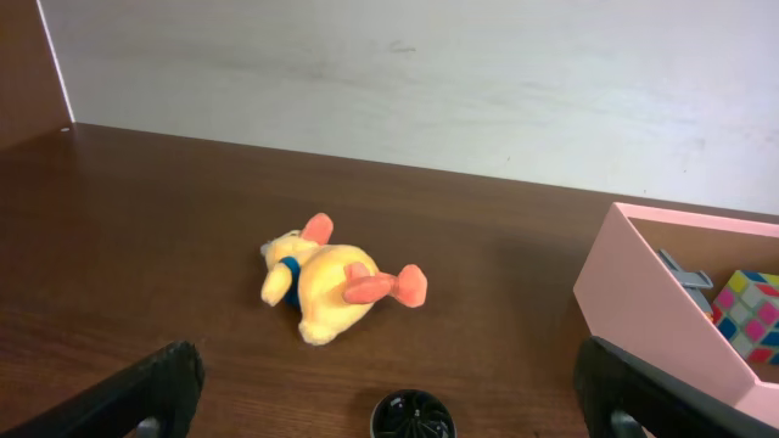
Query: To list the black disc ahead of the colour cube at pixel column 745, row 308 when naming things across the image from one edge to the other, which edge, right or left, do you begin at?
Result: left
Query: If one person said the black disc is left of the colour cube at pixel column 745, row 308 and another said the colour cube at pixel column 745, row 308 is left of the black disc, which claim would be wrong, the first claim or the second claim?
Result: the second claim
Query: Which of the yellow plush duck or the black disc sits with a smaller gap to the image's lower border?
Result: the black disc
